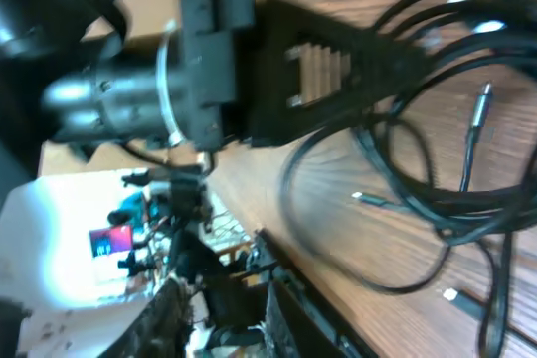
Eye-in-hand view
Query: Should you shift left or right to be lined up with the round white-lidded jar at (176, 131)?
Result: round white-lidded jar not found
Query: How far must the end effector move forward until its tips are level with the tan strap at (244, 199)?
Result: not visible
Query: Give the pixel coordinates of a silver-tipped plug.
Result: (481, 99)
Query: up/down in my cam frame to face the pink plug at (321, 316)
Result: no pink plug in view
